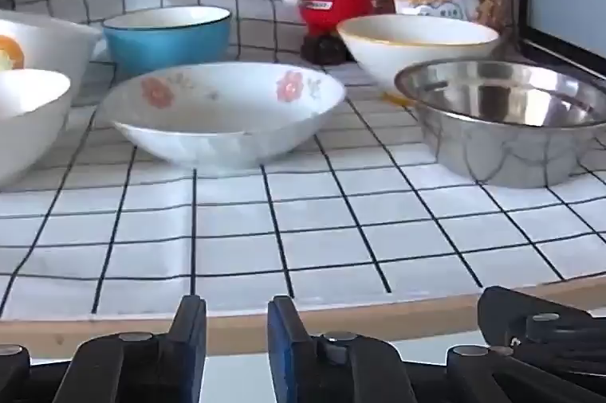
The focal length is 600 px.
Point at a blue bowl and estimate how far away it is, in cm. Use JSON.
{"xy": [160, 37], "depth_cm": 56.5}
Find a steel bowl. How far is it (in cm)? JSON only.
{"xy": [501, 123], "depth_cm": 34.2}
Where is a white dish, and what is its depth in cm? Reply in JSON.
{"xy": [5, 41], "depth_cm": 50.9}
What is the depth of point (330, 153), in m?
0.443
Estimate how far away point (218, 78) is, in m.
0.540
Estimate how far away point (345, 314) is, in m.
0.271
